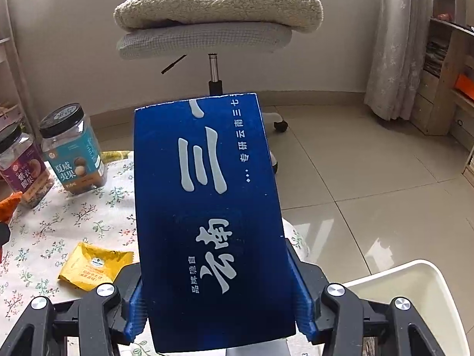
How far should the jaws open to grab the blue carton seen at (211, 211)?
I'd say 5.9 cm.

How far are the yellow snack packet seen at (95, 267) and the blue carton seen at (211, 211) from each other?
28.5 cm or so.

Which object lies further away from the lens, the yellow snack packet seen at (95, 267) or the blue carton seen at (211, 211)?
The yellow snack packet is the more distant one.

